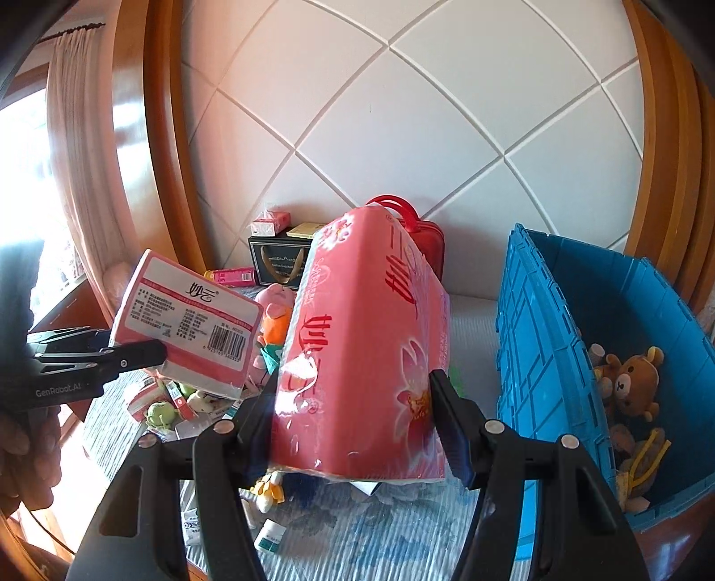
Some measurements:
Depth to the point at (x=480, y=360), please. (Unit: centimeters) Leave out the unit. 60.2
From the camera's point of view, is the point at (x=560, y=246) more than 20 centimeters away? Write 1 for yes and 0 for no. 1
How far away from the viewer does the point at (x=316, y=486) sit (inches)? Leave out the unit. 15.3
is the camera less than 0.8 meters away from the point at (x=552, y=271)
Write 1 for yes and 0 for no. 1
